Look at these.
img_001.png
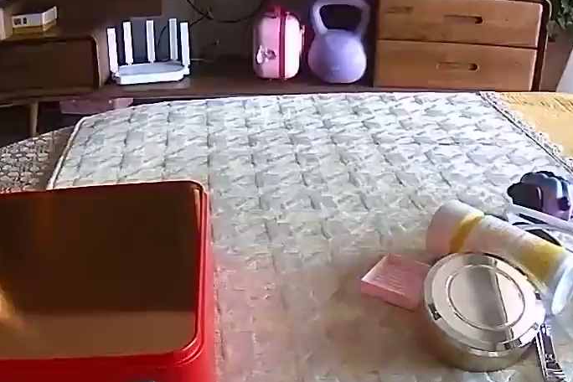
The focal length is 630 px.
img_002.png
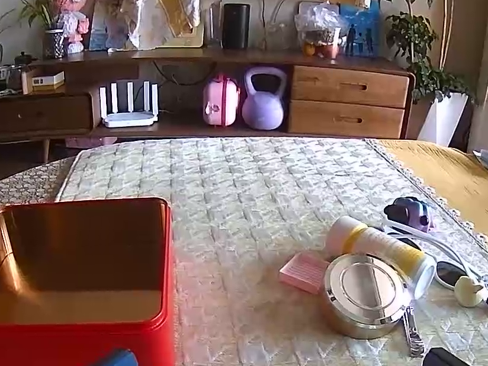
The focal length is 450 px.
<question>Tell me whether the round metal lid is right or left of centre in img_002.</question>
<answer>right</answer>
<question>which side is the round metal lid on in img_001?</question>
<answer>right</answer>
